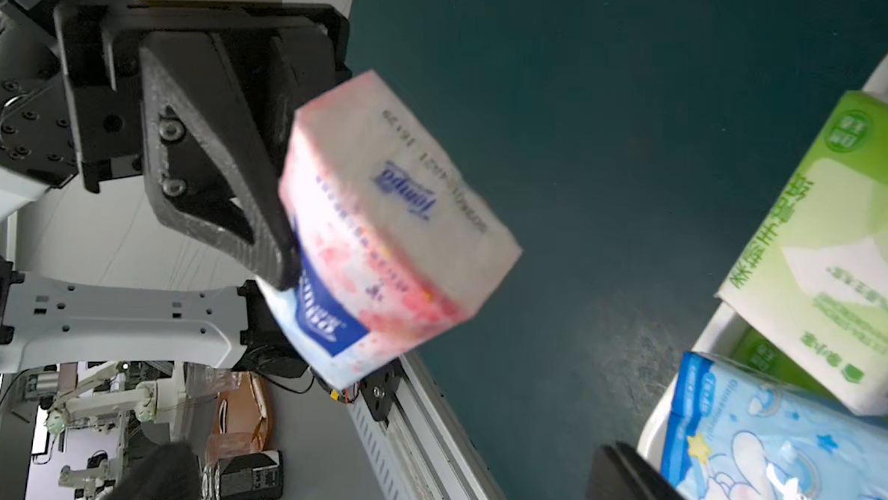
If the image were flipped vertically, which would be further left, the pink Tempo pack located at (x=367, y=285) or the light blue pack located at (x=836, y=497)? The pink Tempo pack
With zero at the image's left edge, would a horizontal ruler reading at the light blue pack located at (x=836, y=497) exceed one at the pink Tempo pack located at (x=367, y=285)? Yes
